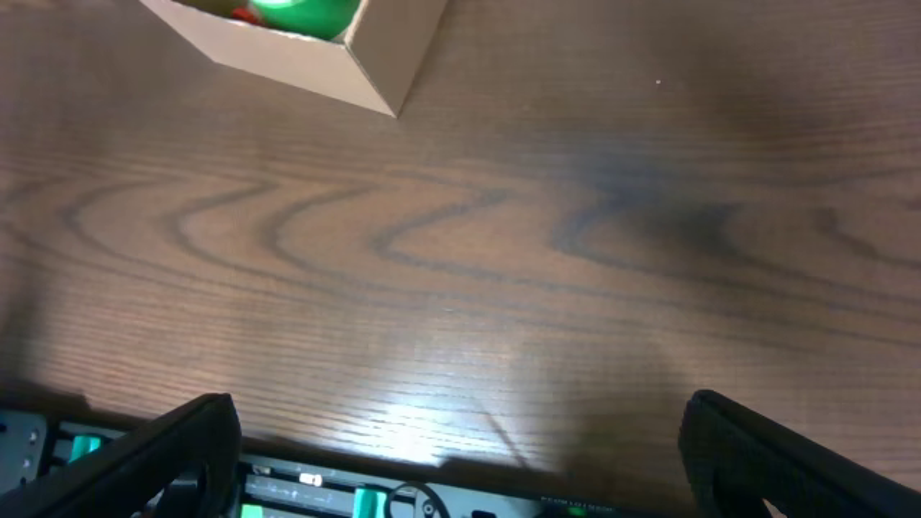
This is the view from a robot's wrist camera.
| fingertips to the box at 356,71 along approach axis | 26.6 centimeters |
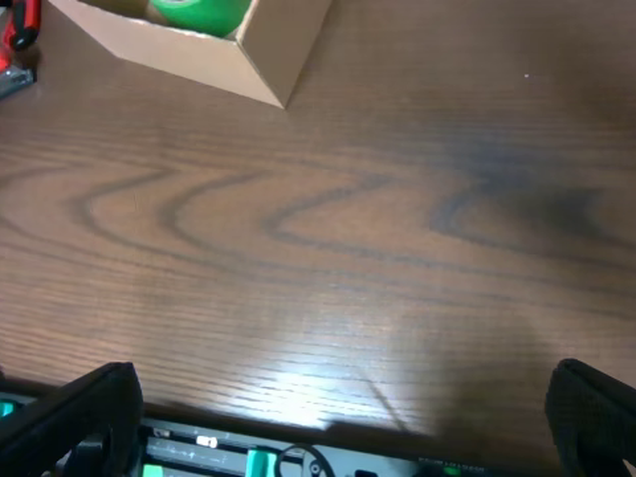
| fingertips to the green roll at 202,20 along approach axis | 31.3 centimeters |
